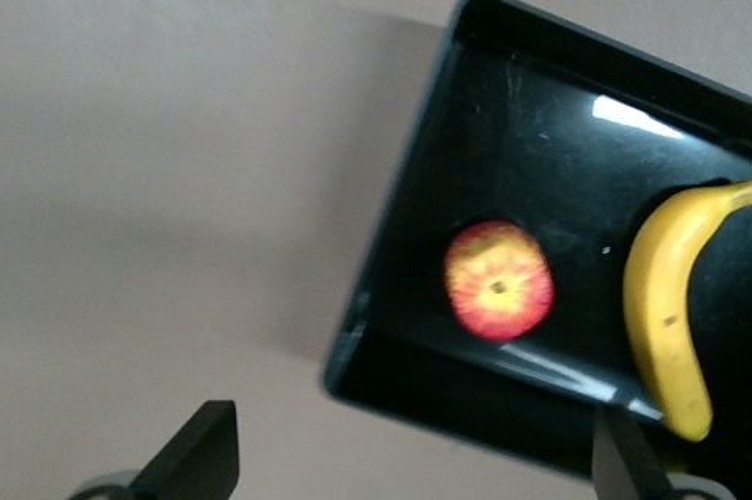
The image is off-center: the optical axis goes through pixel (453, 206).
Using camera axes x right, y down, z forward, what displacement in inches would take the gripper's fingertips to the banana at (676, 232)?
(6.2, -1.8, 9.2)
